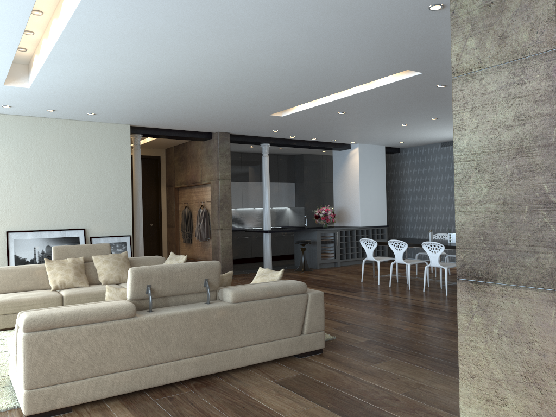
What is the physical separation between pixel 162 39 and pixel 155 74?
1170mm

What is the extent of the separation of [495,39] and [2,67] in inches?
201

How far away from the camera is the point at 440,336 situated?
5.09 metres

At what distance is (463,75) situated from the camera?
235cm

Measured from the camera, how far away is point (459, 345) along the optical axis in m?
2.40

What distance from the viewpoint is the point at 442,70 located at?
5.76 meters

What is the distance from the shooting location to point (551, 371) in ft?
6.65

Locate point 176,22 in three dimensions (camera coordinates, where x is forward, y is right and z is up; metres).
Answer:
(4.13, -0.87, 1.59)

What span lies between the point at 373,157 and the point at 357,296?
549 cm

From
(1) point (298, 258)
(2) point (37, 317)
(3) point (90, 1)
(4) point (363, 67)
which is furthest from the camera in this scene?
(1) point (298, 258)

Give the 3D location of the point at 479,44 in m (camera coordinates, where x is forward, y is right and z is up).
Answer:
(2.28, 0.95, 0.78)

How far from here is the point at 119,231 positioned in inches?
339

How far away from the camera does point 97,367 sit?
3410mm

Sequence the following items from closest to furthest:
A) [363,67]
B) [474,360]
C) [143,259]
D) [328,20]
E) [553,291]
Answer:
[553,291]
[474,360]
[328,20]
[363,67]
[143,259]

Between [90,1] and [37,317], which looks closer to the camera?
[37,317]

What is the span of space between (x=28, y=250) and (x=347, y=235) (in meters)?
7.01

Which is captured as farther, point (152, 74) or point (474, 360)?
point (152, 74)

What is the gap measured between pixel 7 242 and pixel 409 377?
653 centimetres

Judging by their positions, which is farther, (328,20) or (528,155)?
(328,20)

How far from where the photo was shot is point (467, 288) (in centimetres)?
236

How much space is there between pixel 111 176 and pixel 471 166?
289 inches

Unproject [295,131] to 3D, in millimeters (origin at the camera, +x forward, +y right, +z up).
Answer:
(9938, 364, 1586)

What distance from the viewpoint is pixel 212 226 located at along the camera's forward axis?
10.0 meters
